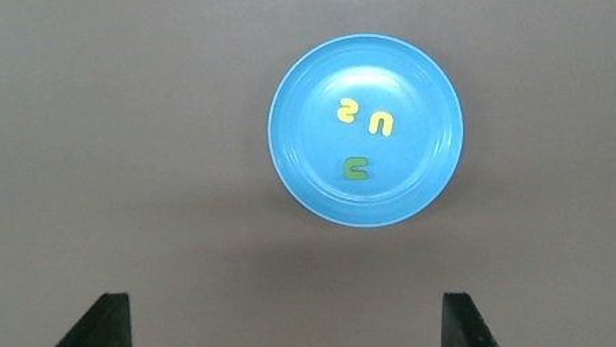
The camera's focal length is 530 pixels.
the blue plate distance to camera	55.4 cm
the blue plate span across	19.7 cm
